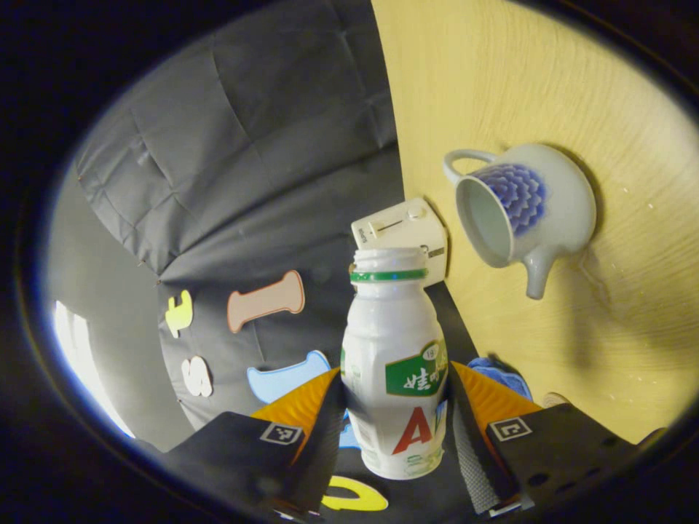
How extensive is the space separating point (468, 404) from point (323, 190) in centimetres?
92.2

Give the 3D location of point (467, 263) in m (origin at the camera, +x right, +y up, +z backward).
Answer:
(0.239, -0.004, -0.438)

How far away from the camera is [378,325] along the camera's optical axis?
99mm

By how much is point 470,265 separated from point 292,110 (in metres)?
0.840

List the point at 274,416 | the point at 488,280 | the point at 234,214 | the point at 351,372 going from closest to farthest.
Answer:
the point at 274,416 → the point at 351,372 → the point at 488,280 → the point at 234,214

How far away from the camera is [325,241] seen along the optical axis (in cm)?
87.5

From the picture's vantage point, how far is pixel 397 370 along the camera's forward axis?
0.092 meters

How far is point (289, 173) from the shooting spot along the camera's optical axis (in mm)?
887

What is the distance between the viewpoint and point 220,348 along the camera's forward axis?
0.750m

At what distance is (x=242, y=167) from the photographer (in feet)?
2.763

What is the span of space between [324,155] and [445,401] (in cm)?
94.4

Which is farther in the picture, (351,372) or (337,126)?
(337,126)

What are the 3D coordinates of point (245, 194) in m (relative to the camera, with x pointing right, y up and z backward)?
(-0.469, 0.330, -0.930)

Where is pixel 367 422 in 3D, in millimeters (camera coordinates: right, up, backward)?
(4, -96, -98)

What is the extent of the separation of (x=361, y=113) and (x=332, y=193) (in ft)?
1.240

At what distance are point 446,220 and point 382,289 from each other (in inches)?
15.93

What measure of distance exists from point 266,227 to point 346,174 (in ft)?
1.349

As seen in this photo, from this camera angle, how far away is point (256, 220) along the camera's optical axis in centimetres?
95.5

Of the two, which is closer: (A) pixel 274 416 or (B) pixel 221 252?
(A) pixel 274 416

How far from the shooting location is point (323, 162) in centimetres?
86.9

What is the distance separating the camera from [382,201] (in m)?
0.854

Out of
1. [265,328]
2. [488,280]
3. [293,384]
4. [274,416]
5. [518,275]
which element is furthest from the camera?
[265,328]

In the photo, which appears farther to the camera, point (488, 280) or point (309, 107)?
point (309, 107)
